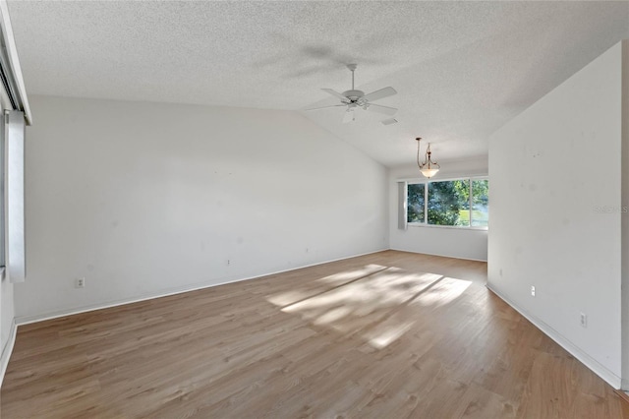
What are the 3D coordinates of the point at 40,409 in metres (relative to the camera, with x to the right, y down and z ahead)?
(-1.84, 1.34, 1.90)

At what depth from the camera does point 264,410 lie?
189cm

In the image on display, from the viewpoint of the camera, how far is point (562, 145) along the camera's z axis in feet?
9.05

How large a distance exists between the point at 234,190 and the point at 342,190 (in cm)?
296

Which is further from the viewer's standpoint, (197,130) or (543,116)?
(197,130)

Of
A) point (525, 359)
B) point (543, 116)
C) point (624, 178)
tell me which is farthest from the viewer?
point (543, 116)

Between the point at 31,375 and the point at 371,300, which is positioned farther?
the point at 371,300

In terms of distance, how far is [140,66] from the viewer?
2.90 m

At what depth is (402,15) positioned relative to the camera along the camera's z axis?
94.9 inches

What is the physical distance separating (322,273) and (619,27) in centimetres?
485

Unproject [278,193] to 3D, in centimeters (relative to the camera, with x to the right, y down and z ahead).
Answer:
(-72, -33, 568)

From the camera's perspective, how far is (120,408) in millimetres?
1911

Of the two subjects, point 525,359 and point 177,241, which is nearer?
point 525,359

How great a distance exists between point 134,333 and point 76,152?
235cm

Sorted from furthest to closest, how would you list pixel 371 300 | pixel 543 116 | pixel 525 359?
pixel 371 300
pixel 543 116
pixel 525 359

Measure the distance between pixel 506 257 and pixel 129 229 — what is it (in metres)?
5.35

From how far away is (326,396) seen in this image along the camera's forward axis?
2020mm

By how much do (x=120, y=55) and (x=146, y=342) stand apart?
2.77 m

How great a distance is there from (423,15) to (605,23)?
4.25ft

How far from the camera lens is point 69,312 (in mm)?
3508

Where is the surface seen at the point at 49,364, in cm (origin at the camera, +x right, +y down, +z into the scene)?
(-229, 134, 245)

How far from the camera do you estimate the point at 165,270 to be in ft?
14.0

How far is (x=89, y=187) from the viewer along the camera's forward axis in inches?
143
